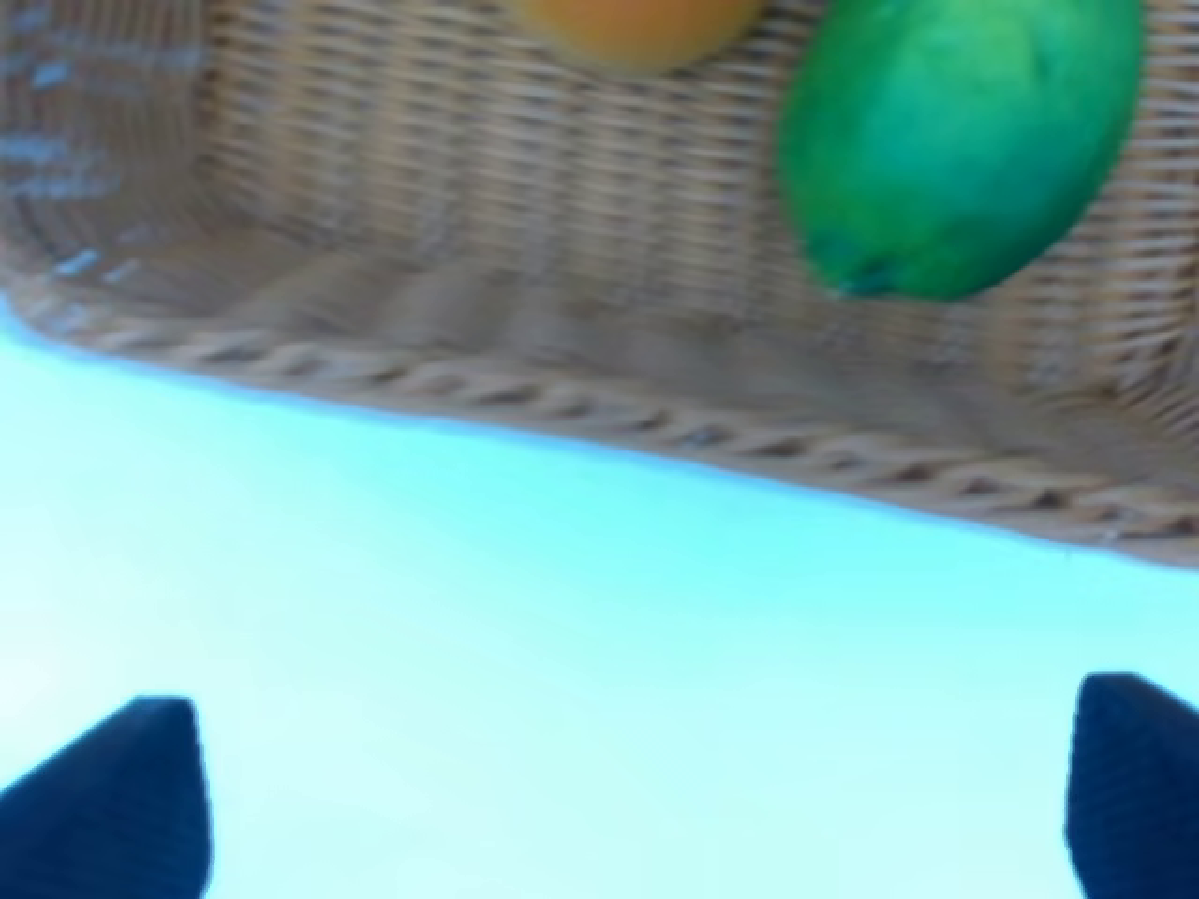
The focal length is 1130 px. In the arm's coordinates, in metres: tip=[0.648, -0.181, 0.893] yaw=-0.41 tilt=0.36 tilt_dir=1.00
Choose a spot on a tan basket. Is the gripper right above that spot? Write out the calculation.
Tan basket: pixel (351, 201)
Where the gripper would land: (579, 562)
Gap right in the image ≈ -0.052 m
Gap up in the image ≈ 0.085 m
Image right, in the arm's axes = (cos(yaw), sin(yaw)) = (cos(-0.41), sin(-0.41)) = (0.917, -0.399)
Image up, in the arm's axes = (-sin(yaw), cos(yaw)) = (0.399, 0.917)
Move = gap right · image right + gap up · image up = -0.052 · (0.917, -0.399) + 0.085 · (0.399, 0.917) = (-0.014, 0.099) m
Goal = tip + move = (0.648, -0.181) + (-0.014, 0.099) = (0.634, -0.082) m
Distance to move = √((-0.014)² + 0.099²) = 0.100 m
Lined up (within 0.02 m)? 0.100 ≥ 0.02, so no
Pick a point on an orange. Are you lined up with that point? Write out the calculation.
Orange: pixel (613, 36)
Where the gripper would land: (579, 562)
Gap right in the image ≈ 0.006 m
Gap up in the image ≈ 0.109 m
Image right, in the arm's axes = (cos(yaw), sin(yaw)) = (cos(-0.41), sin(-0.41)) = (0.917, -0.399)
Image up, in the arm's axes = (-sin(yaw), cos(yaw)) = (0.399, 0.917)
Move = gap right · image right + gap up · image up = 0.006 · (0.917, -0.399) + 0.109 · (0.399, 0.917) = (0.049, 0.098) m
Goal = tip + move = (0.648, -0.181) + (0.049, 0.098) = (0.697, -0.083) m
Distance to move = √(0.049² + 0.098²) = 0.110 m
Lined up (within 0.02 m)? 0.110 ≥ 0.02, so no
